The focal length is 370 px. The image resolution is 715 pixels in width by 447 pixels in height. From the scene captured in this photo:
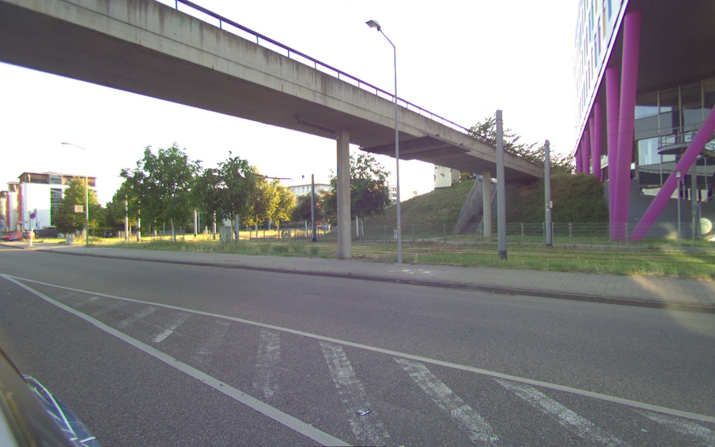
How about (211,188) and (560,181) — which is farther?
(560,181)

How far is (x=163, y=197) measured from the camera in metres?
25.9

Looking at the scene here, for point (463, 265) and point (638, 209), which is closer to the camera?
point (463, 265)

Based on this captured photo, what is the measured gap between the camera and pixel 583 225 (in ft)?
99.0

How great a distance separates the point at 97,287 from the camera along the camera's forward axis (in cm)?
973

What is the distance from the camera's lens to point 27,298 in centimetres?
810

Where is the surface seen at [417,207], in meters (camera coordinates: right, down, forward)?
(7.85, -1.71, 44.41)

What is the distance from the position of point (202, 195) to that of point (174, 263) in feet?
21.0

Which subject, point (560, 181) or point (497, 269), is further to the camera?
point (560, 181)

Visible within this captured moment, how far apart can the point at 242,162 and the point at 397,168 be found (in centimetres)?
1301

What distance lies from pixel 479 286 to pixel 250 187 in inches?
752

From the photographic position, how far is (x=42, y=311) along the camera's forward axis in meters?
6.74

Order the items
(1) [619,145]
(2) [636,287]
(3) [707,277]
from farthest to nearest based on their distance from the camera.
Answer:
(1) [619,145] > (3) [707,277] > (2) [636,287]

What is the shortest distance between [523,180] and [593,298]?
34.9 metres

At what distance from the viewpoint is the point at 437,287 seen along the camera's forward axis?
32.4 feet

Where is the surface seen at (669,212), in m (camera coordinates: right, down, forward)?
(24.14, -0.75, 28.27)

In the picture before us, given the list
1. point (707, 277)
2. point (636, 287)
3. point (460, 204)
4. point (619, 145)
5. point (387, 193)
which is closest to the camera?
point (636, 287)

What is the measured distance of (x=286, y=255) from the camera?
18.2 m

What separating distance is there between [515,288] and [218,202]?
68.2ft

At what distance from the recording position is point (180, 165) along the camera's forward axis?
2727 centimetres

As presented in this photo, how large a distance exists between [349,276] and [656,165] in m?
31.2

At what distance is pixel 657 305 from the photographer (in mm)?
7171

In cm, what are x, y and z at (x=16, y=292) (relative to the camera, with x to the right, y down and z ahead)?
(-789, 162, 874)
